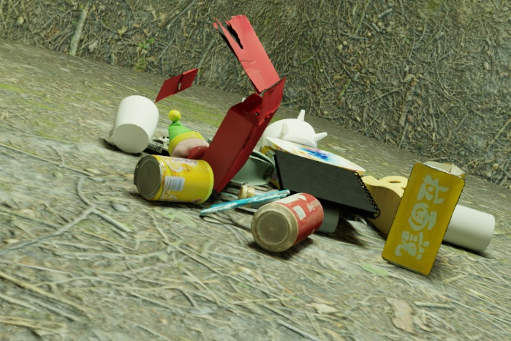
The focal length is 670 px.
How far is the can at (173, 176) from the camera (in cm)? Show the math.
Edges: (133, 176), (213, 182)
True size parallel to the image plane ≈ 11.9 cm
Apparent size = √((213 - 133)² + (182 - 176)²) = 80 px
Depth = focal length · true size / apparent size = 670 · 11.9 / 80 = 99.7 cm
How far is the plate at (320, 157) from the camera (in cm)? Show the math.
Edges: (266, 141), (364, 169)
True size parallel to the image plane ≈ 21.2 cm
Apparent size = √((364 - 266)² + (169 - 141)²) = 102 px
Depth = focal length · true size / apparent size = 670 · 21.2 / 102 = 139.3 cm
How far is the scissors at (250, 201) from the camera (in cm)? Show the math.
Edges: (199, 213), (289, 191)
True size parallel to the image plane ≈ 13.8 cm
Apparent size = √((289 - 199)² + (213 - 191)²) = 93 px
Depth = focal length · true size / apparent size = 670 · 13.8 / 93 = 99.4 cm
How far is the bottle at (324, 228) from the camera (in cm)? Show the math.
Edges: (238, 192), (338, 222)
True size parallel to the image plane ≈ 17.1 cm
Apparent size = √((338 - 238)² + (222 - 192)²) = 104 px
Depth = focal length · true size / apparent size = 670 · 17.1 / 104 = 110.2 cm
